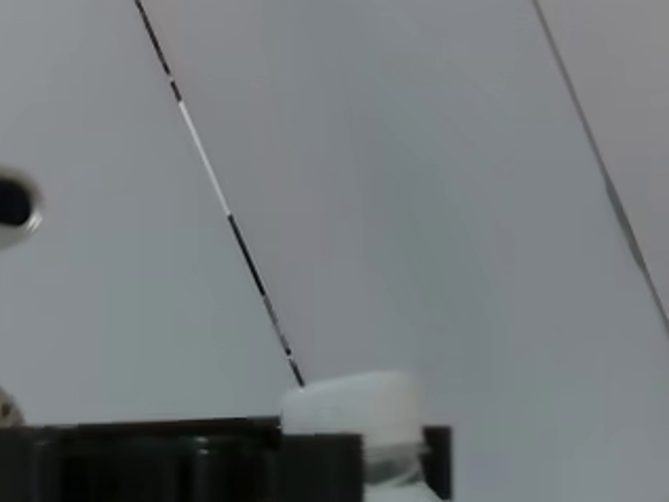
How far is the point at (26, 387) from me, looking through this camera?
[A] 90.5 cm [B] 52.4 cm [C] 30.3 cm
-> A
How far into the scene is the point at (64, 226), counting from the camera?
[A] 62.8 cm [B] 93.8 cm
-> B
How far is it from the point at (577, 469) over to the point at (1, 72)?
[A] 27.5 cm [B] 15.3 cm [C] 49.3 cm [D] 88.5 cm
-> C
